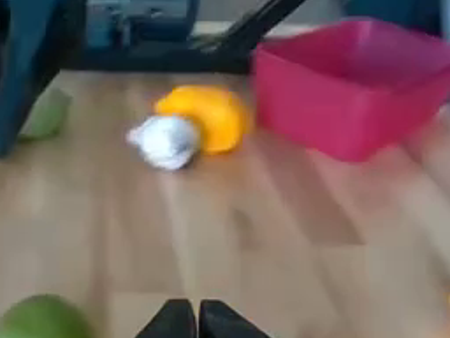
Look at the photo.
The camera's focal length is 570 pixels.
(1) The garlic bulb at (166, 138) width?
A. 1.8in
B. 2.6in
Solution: A
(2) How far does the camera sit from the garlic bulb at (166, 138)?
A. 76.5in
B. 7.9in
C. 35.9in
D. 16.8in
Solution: D
